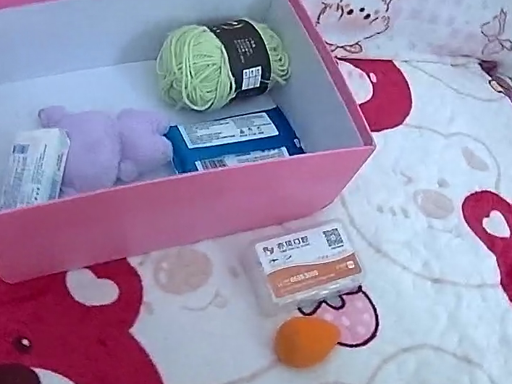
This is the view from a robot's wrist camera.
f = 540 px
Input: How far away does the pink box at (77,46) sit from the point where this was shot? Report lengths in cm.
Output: 43.1 centimeters
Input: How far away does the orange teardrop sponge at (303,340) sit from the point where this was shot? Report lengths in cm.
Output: 40.0 centimeters
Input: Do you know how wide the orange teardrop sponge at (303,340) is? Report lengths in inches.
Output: 1.9 inches
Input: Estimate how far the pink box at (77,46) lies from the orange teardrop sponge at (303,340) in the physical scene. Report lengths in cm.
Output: 32.3 centimeters
